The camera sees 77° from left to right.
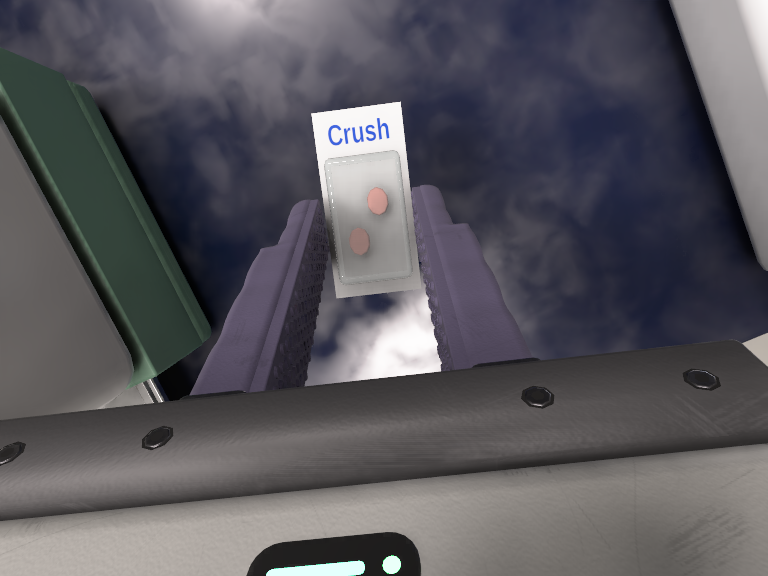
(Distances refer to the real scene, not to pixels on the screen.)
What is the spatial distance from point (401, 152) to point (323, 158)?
0.034 m

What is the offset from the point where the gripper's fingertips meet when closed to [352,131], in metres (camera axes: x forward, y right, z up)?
(-0.001, -0.007, 0.037)

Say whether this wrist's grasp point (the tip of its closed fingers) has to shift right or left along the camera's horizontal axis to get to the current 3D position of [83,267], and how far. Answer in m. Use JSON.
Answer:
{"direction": "left", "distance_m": 0.126}

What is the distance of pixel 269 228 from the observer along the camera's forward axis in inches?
11.53

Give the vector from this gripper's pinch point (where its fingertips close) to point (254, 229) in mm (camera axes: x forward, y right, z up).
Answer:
(87, -72, 6)

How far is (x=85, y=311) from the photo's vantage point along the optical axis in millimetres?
192

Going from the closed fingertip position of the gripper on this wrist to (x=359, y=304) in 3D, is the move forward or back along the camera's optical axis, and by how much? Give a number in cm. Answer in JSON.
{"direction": "forward", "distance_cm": 9.3}

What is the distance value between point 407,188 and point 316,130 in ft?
0.151

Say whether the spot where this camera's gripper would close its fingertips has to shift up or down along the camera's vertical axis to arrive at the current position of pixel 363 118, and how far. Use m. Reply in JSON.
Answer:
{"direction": "up", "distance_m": 0.043}

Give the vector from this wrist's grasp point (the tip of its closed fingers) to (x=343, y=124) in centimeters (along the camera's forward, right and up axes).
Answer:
(-0.1, -1.1, 4.0)

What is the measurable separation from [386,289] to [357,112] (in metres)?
0.077

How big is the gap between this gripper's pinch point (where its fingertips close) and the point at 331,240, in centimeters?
2.0

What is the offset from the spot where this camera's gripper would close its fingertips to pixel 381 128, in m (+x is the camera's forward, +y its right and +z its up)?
(-0.001, 0.005, 0.039)

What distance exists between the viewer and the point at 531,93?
27.8 centimetres

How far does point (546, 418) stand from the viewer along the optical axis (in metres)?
0.069

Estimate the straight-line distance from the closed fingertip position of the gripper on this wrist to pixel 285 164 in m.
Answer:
0.106

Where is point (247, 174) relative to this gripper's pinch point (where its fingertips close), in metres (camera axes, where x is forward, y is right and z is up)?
(0.082, -0.075, 0.038)

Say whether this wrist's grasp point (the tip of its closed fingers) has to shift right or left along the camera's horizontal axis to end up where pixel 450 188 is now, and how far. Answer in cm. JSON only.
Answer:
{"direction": "right", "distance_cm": 4.6}

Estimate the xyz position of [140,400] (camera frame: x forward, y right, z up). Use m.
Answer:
(0.272, -0.137, -0.063)

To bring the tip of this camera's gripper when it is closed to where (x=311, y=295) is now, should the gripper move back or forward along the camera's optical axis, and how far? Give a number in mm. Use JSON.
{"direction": "back", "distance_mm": 46}
